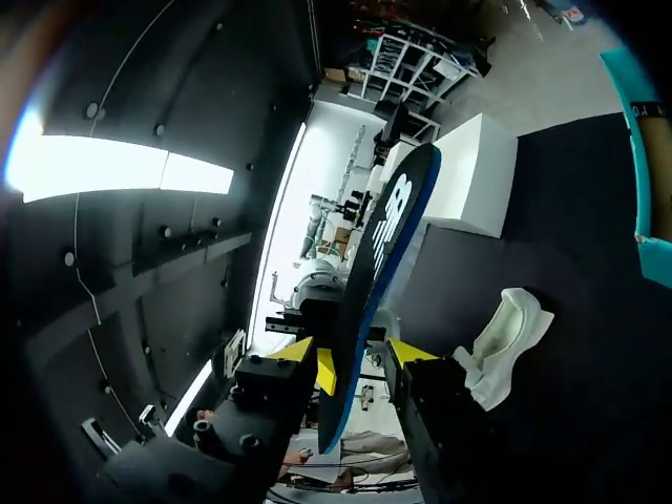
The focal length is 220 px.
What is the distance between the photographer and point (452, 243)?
71.1 cm

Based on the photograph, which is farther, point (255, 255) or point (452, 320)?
point (255, 255)

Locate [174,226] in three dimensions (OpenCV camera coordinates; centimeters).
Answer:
(-250.1, -45.5, 235.5)

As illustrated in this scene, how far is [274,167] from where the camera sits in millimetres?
4448

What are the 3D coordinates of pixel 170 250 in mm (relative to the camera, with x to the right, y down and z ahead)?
(-2375, -105, 2172)

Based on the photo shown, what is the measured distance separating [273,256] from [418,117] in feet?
13.831

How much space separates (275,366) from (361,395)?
10.883ft

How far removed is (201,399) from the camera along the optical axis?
3063 millimetres

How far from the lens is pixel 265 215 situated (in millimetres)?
4720

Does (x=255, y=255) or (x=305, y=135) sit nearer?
(x=305, y=135)

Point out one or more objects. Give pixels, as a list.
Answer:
- insole (395, 215)

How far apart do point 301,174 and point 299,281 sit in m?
4.722

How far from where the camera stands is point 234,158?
3.421 m

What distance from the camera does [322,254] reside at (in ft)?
15.365

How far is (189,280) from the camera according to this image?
3126 mm

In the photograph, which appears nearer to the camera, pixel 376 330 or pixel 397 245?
pixel 397 245

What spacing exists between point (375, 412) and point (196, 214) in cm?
393.1

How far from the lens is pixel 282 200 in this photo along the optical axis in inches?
183.84
